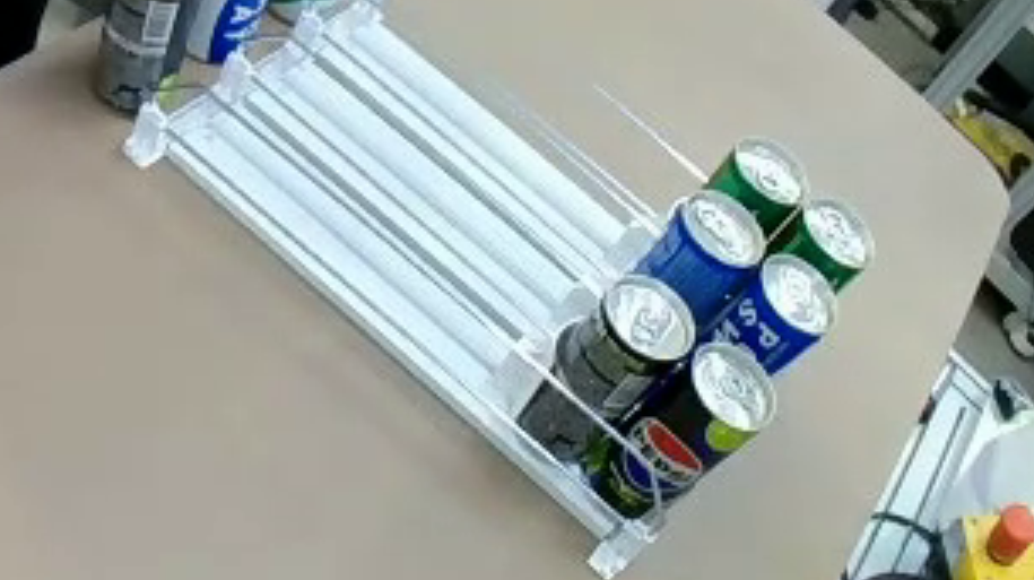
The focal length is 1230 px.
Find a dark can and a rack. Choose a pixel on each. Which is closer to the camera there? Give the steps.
Dark can: at (628, 344), depth ≈ 60.1 cm
Rack: at (449, 218), depth ≈ 76.8 cm
Comparison: 60.1 < 76.8
Closer to the camera: dark can
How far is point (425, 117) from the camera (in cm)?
80.8
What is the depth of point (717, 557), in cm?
71.1
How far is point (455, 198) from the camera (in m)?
0.779
